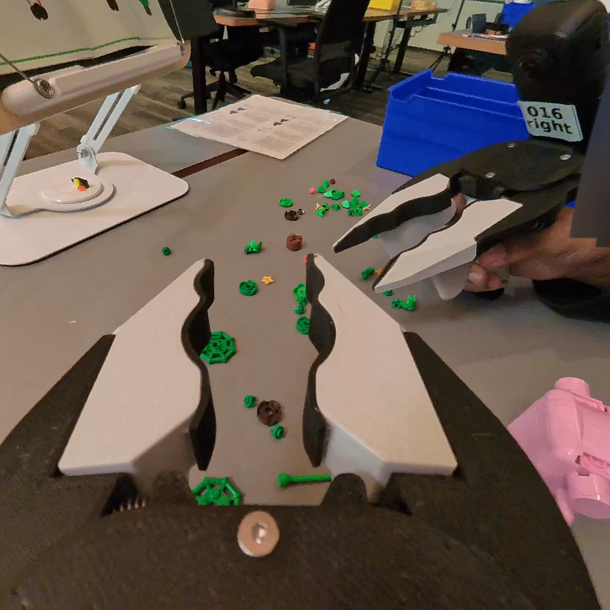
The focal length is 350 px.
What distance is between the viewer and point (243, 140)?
0.546 meters

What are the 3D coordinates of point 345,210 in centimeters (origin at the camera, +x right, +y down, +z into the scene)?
(4.5, -11.6, 42.7)

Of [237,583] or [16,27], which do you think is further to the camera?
[16,27]

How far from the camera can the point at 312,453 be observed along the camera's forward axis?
8.3cm

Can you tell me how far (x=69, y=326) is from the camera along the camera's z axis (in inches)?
9.51

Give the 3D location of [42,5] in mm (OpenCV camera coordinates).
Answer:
(-179, -204, 210)

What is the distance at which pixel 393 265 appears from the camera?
23.2cm

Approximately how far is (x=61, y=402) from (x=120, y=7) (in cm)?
35.2

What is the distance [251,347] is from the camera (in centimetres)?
25.7

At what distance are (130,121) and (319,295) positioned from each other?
3.012 metres

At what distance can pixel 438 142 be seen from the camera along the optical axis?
47.8cm

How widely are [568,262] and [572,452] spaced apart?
174 mm

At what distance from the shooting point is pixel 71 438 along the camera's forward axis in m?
0.063

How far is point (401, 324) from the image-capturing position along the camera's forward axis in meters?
0.300

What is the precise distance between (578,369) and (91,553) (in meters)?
0.345

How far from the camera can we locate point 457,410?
78mm

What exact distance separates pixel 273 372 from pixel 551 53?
24.8 centimetres

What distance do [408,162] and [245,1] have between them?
3.075 metres

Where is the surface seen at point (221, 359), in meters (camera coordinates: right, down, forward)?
(-0.061, 0.038, 0.240)
